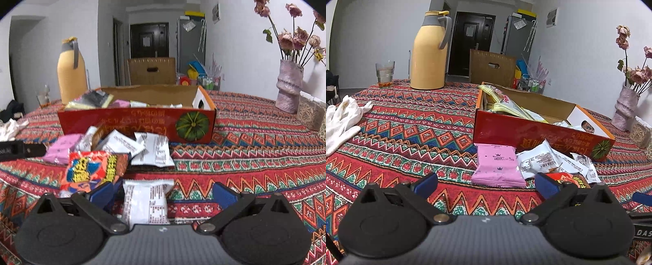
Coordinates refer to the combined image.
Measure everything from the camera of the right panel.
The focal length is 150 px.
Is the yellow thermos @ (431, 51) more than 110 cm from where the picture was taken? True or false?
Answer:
False.
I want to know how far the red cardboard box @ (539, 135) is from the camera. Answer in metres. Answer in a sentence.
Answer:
In this image, the depth of the red cardboard box @ (539, 135) is roughly 0.25 m.
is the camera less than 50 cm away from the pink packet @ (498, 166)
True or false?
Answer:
True.
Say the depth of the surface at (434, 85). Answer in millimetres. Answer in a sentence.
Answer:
The surface at (434, 85) appears at a camera distance of 524 mm.
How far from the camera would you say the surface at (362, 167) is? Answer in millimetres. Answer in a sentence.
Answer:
Looking through the camera, the surface at (362, 167) is about 171 mm away.
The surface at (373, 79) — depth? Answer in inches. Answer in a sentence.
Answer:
From where the picture was taken, the surface at (373, 79) is about 91 in away.
